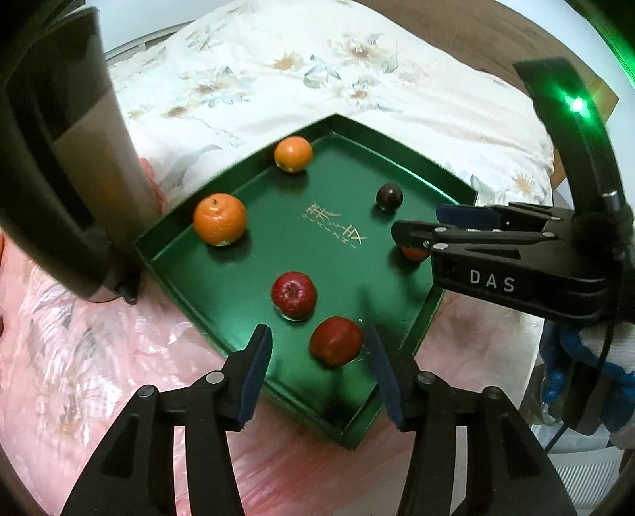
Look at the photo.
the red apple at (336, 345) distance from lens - 144 mm.
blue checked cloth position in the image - Not found.
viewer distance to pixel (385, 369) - 90 mm.
